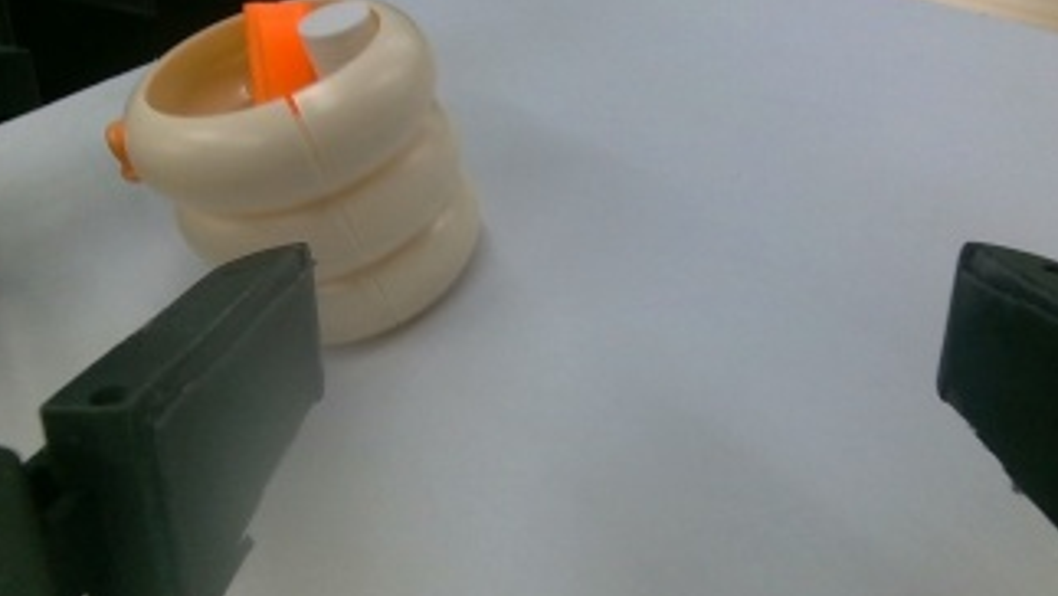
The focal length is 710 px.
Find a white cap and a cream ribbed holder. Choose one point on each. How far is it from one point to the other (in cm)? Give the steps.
White cap: at (339, 24), depth ~ 23.8 cm
Cream ribbed holder: at (302, 162), depth ~ 20.5 cm
Gap in the image plane ~ 4.9 cm
Depth gap = 23.8 - 20.5 = 3.3 cm
Distance = sqrt(gap in the image plane**2 + depth gap**2) = sqrt(4.9**2 + 3.3**2) = 5.9 cm
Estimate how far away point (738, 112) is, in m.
0.330
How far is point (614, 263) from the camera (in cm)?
27.2
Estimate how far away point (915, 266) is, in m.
0.245
